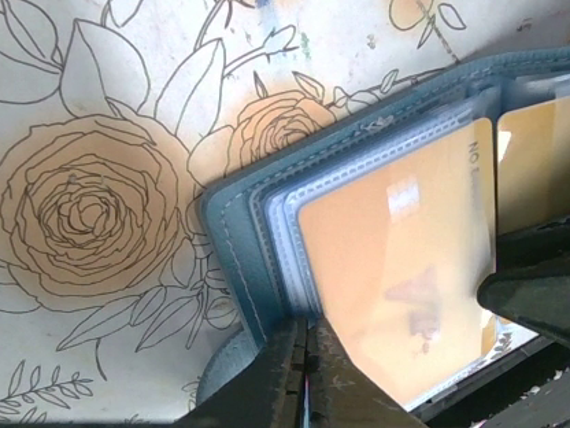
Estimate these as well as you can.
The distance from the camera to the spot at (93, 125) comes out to 0.107 meters.
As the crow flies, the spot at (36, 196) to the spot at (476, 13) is 0.105 meters.
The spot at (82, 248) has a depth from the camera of 0.116 meters.
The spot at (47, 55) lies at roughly 0.099 meters from the camera.
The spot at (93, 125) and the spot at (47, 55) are 0.014 meters apart.
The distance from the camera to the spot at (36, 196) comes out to 0.108 meters.
